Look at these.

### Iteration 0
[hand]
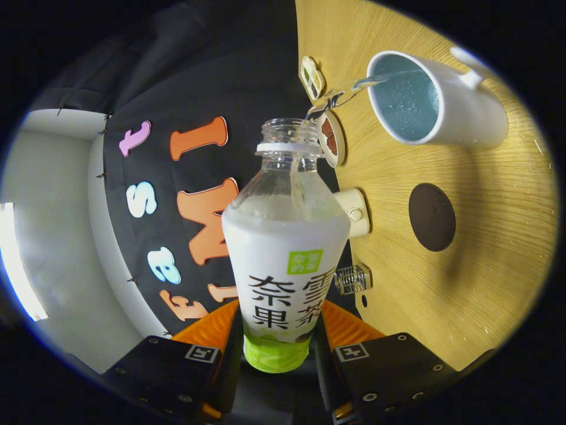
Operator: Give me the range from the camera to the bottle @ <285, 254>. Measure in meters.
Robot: 0.070m.
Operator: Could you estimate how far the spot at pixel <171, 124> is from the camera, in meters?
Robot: It's roughly 0.750m from the lens.

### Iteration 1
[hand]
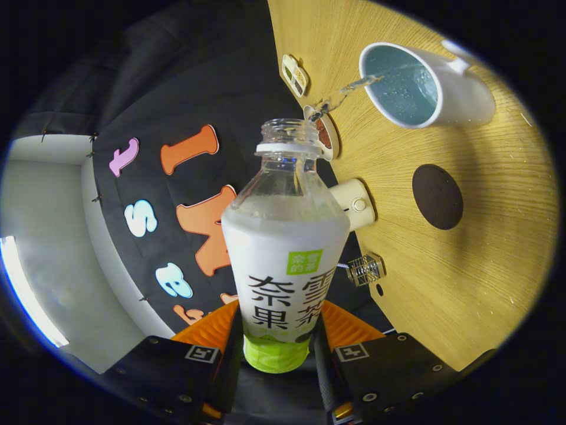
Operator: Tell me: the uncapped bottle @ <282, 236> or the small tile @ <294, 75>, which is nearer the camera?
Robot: Closer: the uncapped bottle
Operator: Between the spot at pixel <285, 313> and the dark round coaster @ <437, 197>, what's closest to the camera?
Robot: That would be the spot at pixel <285, 313>.
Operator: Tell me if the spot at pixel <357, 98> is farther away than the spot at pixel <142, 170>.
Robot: No.
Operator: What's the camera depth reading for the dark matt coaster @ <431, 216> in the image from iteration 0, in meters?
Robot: Around 0.193m.

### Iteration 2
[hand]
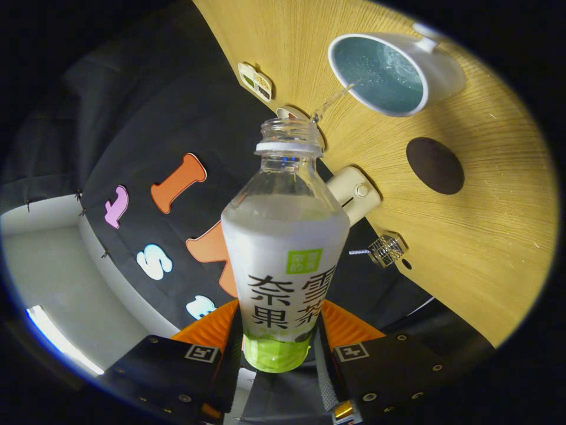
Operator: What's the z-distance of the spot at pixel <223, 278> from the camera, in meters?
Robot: It's roughly 0.783m from the lens.
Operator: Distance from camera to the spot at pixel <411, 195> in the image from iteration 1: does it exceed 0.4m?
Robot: No.
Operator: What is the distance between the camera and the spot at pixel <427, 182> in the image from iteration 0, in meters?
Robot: 0.189m from the camera.
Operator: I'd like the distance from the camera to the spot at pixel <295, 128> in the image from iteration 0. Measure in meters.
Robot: Somewhere near 0.078m.
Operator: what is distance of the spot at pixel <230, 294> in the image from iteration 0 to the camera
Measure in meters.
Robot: I'd say 0.811m.
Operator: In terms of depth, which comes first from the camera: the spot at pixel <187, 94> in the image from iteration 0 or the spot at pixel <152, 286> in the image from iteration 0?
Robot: The spot at pixel <187, 94> in the image from iteration 0 is nearer.
